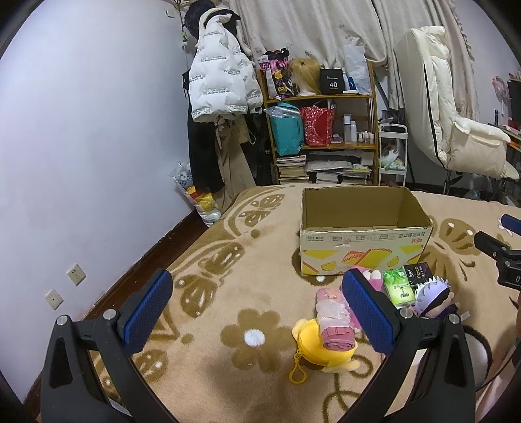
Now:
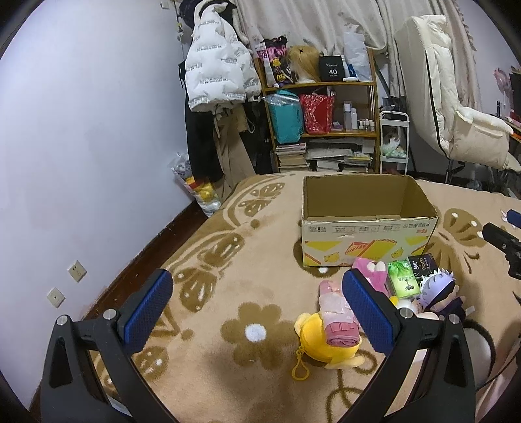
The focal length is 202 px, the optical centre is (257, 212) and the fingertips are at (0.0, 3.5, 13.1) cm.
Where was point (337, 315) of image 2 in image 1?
[334, 320]
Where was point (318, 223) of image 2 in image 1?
[316, 233]
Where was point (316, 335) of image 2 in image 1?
[313, 340]
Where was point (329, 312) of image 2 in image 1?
[326, 317]
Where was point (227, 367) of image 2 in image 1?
[226, 370]
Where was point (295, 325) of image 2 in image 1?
[293, 331]
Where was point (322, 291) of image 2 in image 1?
[319, 298]
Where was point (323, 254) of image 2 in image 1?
[321, 263]
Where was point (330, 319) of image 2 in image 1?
[326, 324]
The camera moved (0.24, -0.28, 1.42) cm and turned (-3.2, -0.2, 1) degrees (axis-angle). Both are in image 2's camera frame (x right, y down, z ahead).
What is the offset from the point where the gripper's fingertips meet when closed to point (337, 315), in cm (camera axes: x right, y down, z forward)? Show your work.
In image 1: (334, 320)
Lens distortion: too large to triangulate
Depth by eye ~ 21.5 cm
Right of the camera ~ 10.1 cm
Down from the camera ~ 13.0 cm
From the fingertips = (right, down, depth) - fingertips = (10.1, 13.0, 21.5) - (0.0, 3.5, 13.1) = (10.1, 9.5, 8.4) cm
Between the fingers? no
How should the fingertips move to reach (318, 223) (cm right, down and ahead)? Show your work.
In image 1: (316, 233)
Lens distortion: small
Without the rotation = (316, 233) rotated by (3.2, 0.2, -1) degrees = (317, 221)
Parallax in y = 221 - 223 = -2 px, too small to triangulate
Depth by eye ~ 28.3 cm
Right of the camera ~ 8.8 cm
Down from the camera ~ 1.6 cm
From the fingertips = (right, down, depth) - fingertips = (8.8, 1.6, 28.3) - (0.0, 3.5, 13.1) = (8.8, -1.9, 15.2) cm
Between the fingers? no
